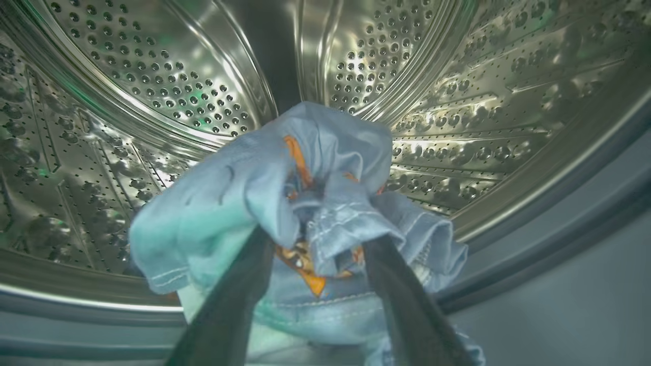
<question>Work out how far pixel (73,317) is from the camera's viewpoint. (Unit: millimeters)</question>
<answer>109</answer>
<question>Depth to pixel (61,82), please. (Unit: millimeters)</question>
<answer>235</answer>
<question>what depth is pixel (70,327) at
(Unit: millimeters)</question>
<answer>106</answer>
